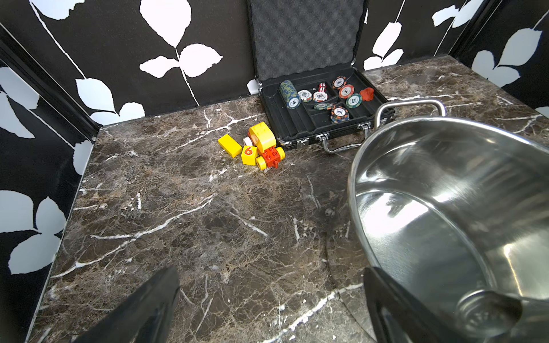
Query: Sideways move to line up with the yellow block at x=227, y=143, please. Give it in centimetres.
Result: Left 9.8 centimetres.
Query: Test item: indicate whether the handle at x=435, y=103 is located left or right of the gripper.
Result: Right.
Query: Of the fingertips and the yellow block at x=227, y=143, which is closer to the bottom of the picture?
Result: The fingertips.
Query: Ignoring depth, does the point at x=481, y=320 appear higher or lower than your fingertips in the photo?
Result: Lower.
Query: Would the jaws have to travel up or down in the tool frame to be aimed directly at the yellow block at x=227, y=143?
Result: Down.
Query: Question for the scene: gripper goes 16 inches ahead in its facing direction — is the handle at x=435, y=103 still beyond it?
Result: No.
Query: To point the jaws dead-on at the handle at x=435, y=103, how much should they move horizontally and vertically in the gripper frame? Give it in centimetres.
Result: Right 23.0 centimetres, up 4.1 centimetres.
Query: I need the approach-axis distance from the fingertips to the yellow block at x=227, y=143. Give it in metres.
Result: 0.362 metres.
